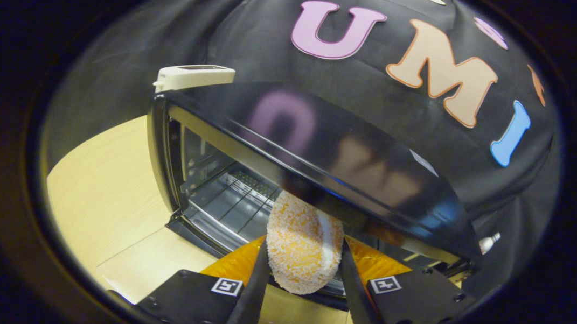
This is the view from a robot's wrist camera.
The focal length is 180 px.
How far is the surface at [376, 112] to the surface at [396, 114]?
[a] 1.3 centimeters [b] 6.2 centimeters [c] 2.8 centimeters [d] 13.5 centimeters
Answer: b
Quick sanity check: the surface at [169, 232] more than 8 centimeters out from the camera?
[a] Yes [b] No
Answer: a
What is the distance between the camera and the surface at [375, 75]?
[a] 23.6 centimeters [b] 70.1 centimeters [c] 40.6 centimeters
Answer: c
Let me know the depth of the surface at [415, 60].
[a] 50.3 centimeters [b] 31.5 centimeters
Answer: b
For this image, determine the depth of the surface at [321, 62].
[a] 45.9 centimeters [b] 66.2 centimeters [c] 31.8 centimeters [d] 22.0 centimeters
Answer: a
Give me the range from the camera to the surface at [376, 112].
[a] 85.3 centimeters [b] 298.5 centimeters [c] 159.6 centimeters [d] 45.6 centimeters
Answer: d
